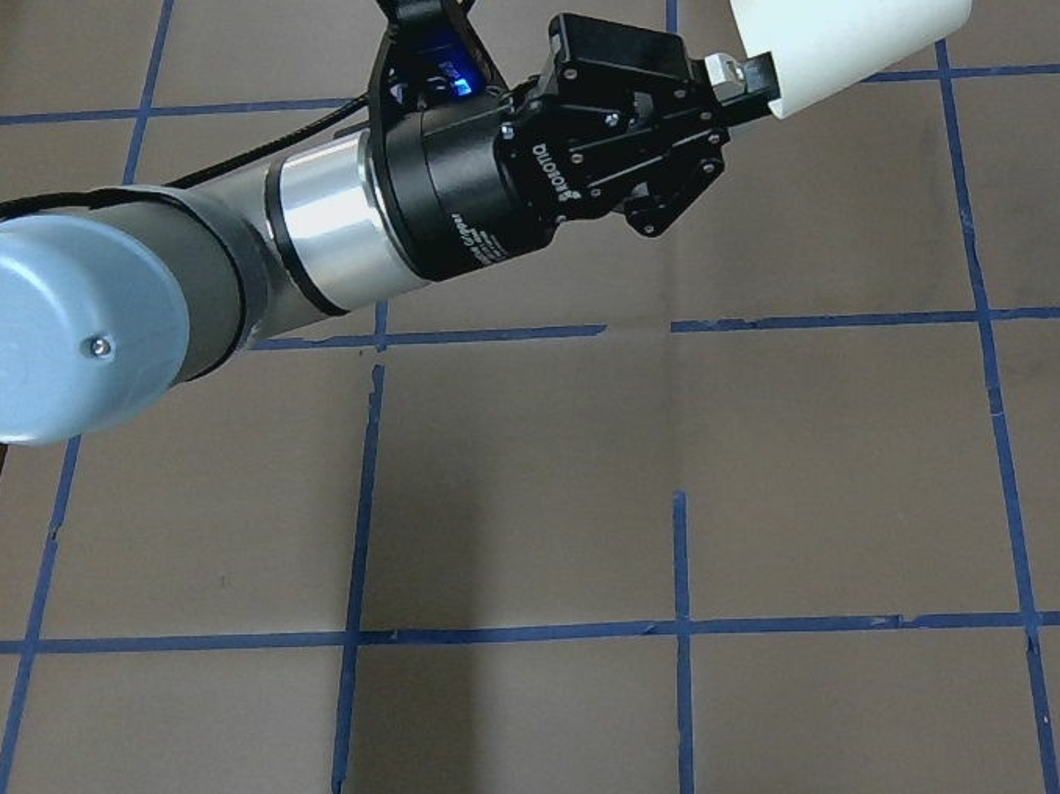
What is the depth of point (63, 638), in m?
0.805
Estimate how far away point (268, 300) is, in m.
0.474
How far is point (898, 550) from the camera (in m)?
0.800
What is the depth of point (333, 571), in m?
0.817
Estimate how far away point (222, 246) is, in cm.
44.3
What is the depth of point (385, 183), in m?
0.465
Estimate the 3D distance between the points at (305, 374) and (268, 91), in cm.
29.0
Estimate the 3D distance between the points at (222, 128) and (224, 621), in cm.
44.7
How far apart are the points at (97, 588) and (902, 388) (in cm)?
63.3
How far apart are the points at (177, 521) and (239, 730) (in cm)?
16.8
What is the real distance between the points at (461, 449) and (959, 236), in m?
0.440
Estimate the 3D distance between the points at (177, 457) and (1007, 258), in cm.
68.6
